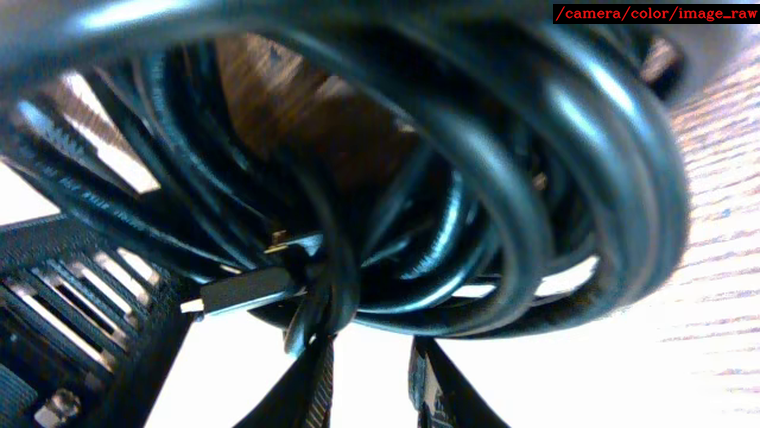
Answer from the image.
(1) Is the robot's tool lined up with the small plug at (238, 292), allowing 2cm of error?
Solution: no
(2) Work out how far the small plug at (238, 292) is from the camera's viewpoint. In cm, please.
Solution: 9.8cm
